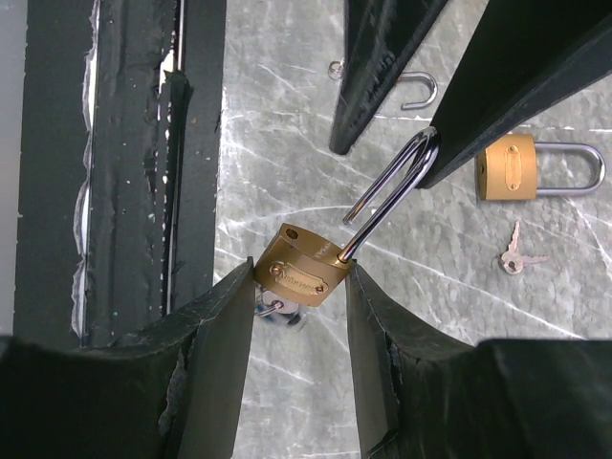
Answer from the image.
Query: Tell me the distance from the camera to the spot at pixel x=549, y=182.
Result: Roughly 13.2 inches.
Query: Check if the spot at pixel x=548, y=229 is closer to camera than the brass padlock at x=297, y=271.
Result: No.
